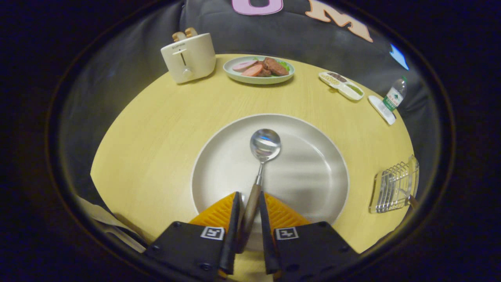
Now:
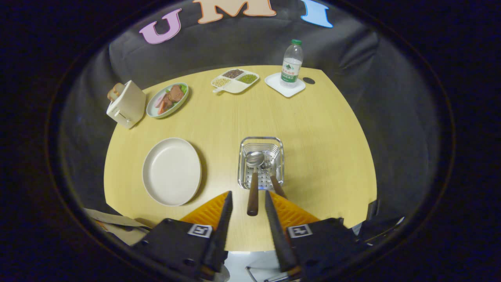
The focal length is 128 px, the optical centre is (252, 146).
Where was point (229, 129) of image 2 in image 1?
[355, 136]
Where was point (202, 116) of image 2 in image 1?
[321, 106]
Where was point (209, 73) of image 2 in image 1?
[308, 66]
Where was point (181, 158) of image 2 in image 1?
[296, 155]
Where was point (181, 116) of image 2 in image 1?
[287, 94]
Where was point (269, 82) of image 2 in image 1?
[372, 102]
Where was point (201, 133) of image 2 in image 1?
[323, 127]
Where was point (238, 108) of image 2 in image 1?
[358, 116]
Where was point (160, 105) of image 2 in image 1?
[248, 69]
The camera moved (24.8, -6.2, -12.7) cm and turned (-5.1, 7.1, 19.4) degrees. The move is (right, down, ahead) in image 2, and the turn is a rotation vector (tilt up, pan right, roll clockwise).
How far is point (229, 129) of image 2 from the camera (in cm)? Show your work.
Match in image 1: (355, 136)
Lens distortion: too large to triangulate
Estimated depth ≈ 37.0 cm
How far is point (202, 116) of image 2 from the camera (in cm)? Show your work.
Match in image 1: (321, 106)
Lens distortion: too large to triangulate
Estimated depth ≈ 39.3 cm
